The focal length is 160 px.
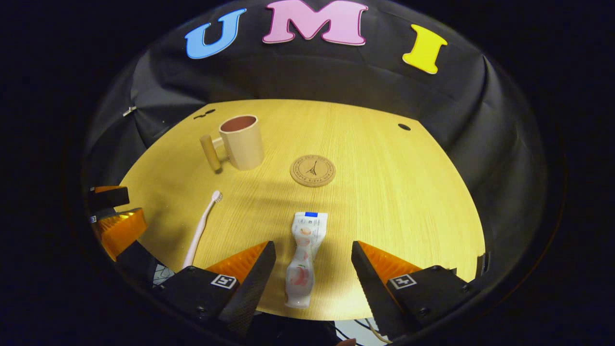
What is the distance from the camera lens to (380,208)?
0.239m

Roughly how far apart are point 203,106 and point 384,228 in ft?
3.280

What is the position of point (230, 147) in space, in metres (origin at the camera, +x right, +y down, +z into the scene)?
(-0.142, -0.054, 0.255)

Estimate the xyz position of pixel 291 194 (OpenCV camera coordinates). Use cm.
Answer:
(-2.8, 4.1, 26.4)

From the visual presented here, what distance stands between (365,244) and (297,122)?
443mm

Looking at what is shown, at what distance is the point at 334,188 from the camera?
0.900ft

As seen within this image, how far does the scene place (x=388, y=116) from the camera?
1.940 ft

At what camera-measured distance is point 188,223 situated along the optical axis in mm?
203

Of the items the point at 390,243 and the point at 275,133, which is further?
the point at 275,133

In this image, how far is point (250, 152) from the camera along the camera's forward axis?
279 mm

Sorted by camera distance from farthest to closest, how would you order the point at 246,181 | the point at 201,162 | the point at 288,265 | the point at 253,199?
the point at 201,162 → the point at 246,181 → the point at 253,199 → the point at 288,265

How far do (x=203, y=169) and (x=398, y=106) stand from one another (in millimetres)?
809

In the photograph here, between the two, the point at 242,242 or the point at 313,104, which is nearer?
the point at 242,242

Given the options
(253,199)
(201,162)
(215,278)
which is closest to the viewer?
(215,278)

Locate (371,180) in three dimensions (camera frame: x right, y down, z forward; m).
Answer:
(0.130, 0.017, 0.291)

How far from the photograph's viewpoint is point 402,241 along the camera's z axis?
18.6 centimetres

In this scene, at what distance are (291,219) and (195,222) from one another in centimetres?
17.8

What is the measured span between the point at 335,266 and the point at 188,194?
1.052 ft

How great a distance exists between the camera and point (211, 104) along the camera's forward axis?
67.3 cm

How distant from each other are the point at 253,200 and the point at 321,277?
0.178m

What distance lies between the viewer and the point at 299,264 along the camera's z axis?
14.9cm

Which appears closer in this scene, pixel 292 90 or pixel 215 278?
pixel 215 278

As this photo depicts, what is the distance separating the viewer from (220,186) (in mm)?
274
